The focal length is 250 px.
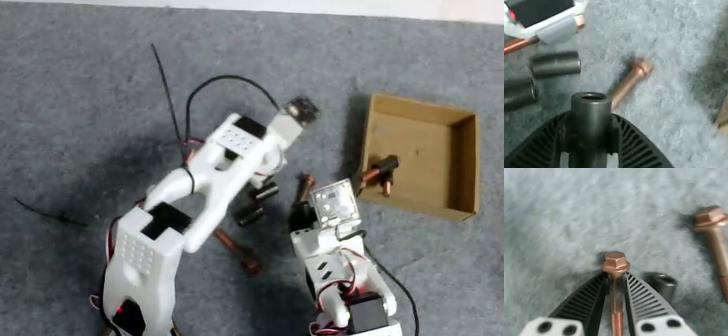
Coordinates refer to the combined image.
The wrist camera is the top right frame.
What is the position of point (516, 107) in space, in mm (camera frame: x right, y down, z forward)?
(-67, 16, 167)

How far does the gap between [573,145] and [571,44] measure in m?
0.104

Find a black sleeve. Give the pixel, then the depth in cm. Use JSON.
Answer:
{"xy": [590, 105], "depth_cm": 11.0}

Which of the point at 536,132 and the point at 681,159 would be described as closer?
the point at 536,132

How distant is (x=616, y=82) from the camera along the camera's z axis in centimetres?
19.0

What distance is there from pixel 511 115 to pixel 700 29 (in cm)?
16.7

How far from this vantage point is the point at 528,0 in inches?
4.37

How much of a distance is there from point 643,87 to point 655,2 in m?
0.086

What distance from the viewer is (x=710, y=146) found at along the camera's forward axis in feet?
0.584

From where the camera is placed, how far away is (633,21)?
0.214m

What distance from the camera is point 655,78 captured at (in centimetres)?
19.5

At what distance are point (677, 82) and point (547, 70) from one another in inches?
3.86

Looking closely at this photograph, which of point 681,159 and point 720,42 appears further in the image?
point 720,42

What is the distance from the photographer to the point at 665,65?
0.657ft

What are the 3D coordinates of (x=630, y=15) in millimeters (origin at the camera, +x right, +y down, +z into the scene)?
(13, -59, 216)

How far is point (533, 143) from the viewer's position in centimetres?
9.7

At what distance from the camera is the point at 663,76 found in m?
0.196

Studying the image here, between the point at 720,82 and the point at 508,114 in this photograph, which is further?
the point at 720,82
